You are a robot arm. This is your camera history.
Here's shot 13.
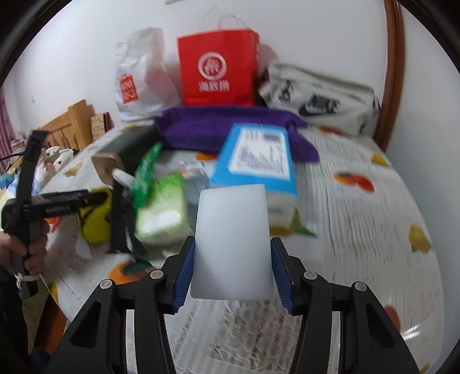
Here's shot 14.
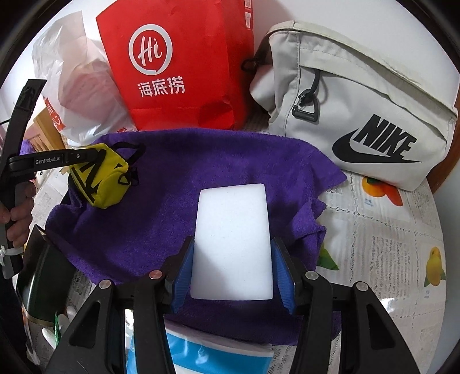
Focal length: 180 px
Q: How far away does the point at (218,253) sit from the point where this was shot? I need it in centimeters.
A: 10.4 cm
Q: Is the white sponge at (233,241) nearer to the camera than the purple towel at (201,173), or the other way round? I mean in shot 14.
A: the white sponge
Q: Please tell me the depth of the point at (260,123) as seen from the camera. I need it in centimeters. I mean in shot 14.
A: 28.3 cm
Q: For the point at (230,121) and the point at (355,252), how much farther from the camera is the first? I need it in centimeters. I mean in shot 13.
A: 27.6 cm
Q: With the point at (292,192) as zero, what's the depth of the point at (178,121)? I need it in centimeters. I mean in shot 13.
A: 29.4 cm
